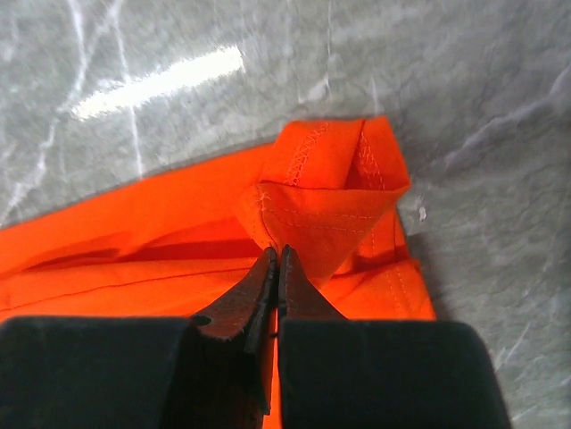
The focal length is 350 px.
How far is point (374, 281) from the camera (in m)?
0.18
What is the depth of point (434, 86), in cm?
16.0
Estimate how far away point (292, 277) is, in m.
0.11
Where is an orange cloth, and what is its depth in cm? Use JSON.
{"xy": [157, 246], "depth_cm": 20.0}
